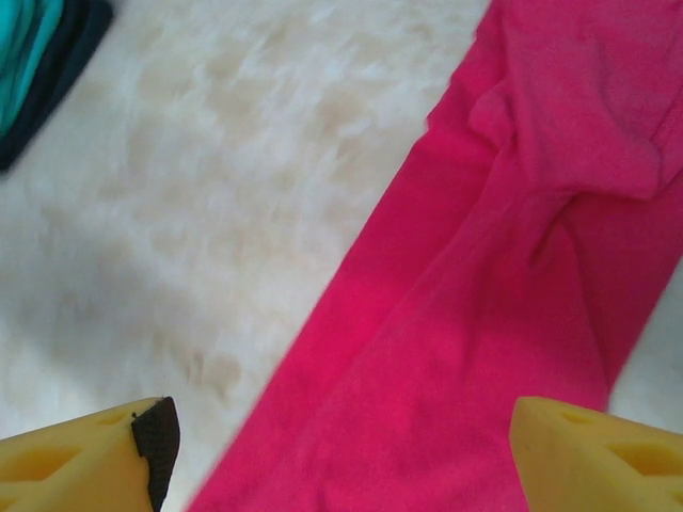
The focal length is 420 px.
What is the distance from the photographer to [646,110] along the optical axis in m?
0.253

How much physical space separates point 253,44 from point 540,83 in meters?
0.255

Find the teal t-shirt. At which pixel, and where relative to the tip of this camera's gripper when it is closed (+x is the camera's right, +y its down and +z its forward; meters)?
[32, 54], offset (-0.297, -0.232, 0.304)

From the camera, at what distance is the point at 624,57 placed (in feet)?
0.889

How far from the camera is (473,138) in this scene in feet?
0.930

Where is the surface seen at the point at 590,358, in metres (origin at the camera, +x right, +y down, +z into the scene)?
(0.131, 0.052, 0.220)

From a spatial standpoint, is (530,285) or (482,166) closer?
(530,285)

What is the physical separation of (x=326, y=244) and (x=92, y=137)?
0.269 meters

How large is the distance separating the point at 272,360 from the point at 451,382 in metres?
0.111

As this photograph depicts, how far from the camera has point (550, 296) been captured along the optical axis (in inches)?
9.17

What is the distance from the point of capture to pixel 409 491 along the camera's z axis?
215 millimetres

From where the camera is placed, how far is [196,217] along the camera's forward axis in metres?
0.326

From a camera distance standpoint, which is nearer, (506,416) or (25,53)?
(506,416)

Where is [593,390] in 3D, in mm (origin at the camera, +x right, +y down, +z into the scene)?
(131, 68, 215)

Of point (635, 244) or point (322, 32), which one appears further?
point (322, 32)

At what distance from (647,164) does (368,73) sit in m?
0.207

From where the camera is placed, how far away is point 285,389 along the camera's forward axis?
253 millimetres

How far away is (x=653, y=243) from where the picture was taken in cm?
22.9

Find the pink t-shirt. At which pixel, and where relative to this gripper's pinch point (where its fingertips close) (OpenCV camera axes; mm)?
[512,277], offset (95, -26, 141)
